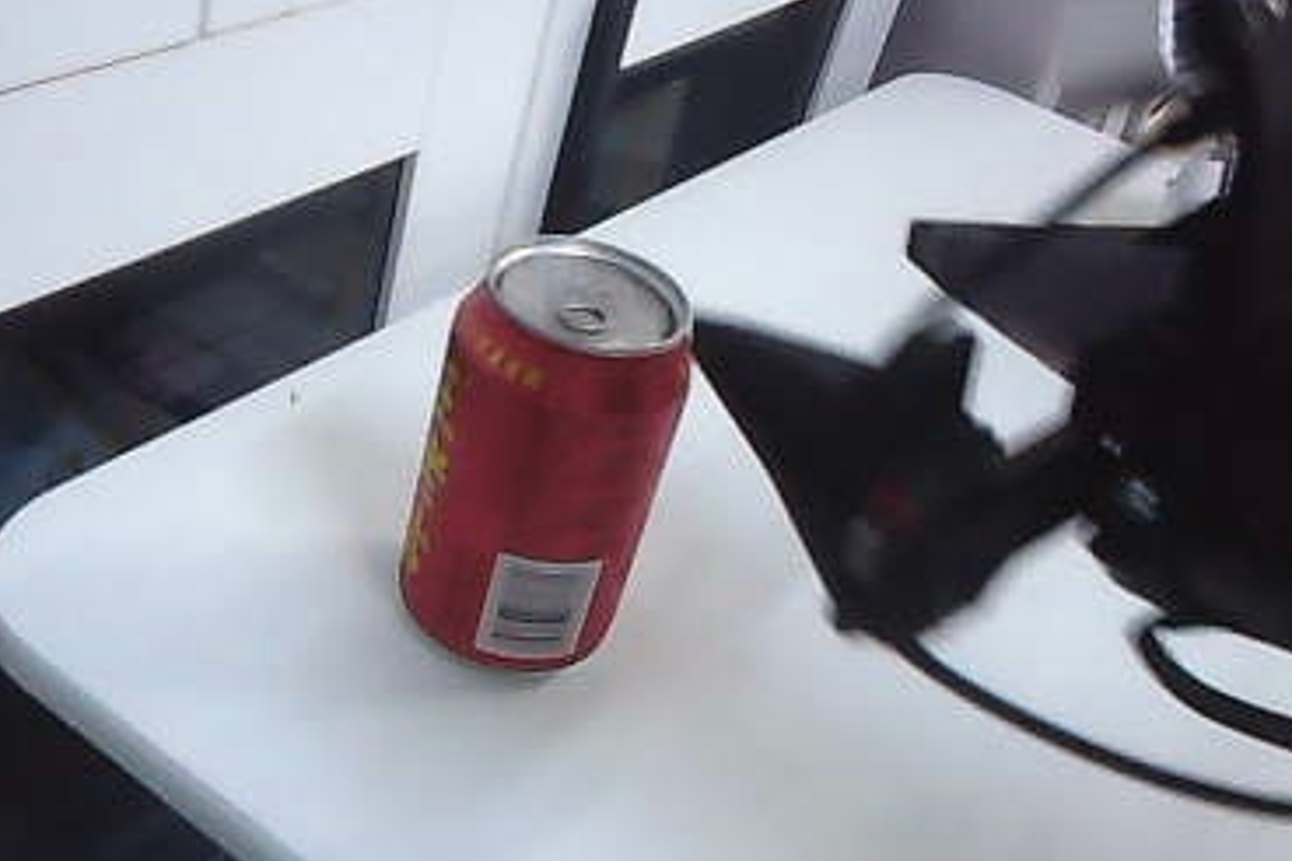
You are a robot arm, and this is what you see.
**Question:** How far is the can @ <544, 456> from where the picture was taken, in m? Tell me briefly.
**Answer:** The distance between the lens and the can @ <544, 456> is 0.401 metres.

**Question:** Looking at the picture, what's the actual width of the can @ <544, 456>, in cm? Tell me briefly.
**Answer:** A gripper closing on the can @ <544, 456> needs an opening of about 6.3 centimetres.

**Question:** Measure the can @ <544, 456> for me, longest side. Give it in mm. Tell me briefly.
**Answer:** End to end, the can @ <544, 456> spans about 121 millimetres.

